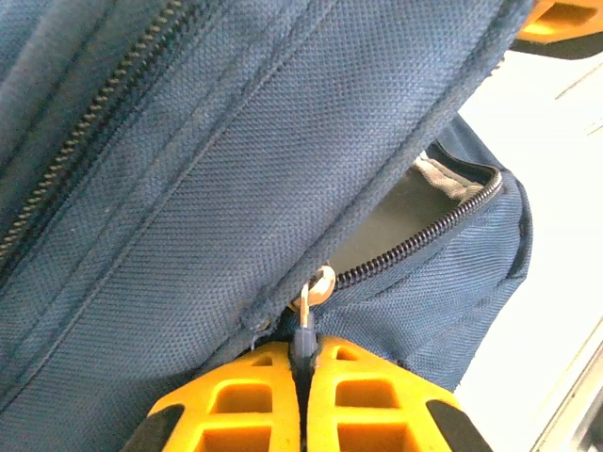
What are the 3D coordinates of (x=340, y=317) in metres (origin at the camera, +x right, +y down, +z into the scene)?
(0.011, 0.025, 0.100)

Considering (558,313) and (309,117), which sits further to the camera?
(558,313)

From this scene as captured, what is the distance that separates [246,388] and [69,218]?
48 millimetres

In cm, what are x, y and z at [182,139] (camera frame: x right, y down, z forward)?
(-2.2, -1.6, 6.9)

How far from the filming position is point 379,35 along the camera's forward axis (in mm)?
66

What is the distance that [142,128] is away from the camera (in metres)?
0.069

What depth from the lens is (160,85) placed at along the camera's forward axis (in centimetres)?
6.7

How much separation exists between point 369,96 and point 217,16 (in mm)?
30

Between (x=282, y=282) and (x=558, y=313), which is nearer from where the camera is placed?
(x=282, y=282)

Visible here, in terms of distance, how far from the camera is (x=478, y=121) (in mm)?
420

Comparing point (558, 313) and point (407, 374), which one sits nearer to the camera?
point (407, 374)

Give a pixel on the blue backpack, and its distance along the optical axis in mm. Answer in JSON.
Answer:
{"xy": [189, 169], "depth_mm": 69}

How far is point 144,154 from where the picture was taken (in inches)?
2.73

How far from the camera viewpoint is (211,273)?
0.072 m

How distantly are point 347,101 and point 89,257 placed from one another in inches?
2.30

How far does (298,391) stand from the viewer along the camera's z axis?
0.070m

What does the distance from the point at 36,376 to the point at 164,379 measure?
0.027 meters

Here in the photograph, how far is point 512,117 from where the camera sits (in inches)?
17.80
